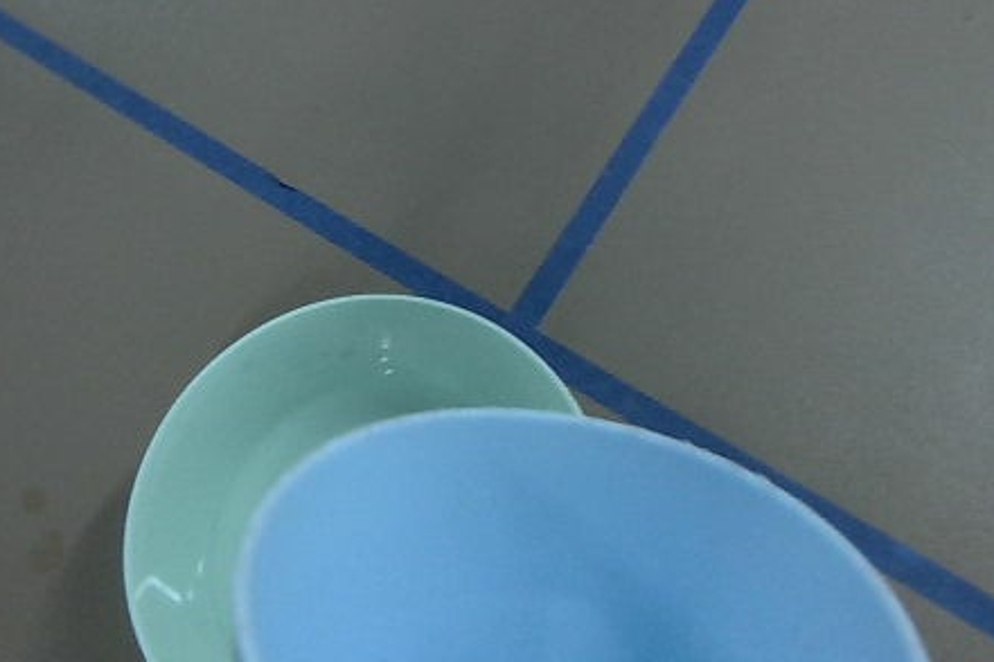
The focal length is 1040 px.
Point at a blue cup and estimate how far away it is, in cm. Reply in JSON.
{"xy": [481, 588], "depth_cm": 15.2}
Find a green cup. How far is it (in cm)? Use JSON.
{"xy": [336, 365], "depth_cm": 29.9}
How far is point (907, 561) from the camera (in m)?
0.288
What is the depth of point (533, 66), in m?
0.379
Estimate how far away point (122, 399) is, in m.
0.330
